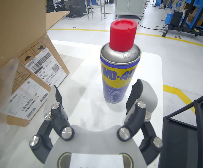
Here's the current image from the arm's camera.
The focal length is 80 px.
Q1. Give me the direct distance from the table at (79, 71) to the spray can at (119, 69). [cm]
A1. About 23.8 centimeters apart.

Q2. Give me the depth of the surface at (144, 68). [cm]
A2. I'd say 28.5 centimeters.

Q3. So how far away from us is the surface at (40, 66) in this picture? [cm]
A3. I'd estimate 20.3 centimeters.

Q4. The spray can at (119, 69) is how far from the camera? [cm]
A4. Roughly 11.2 centimeters.

Q5. What's the as-the-crow-flies distance from the surface at (23, 35) to the surface at (16, 39)? [cm]
A5. Around 1.5 centimeters, point to point.

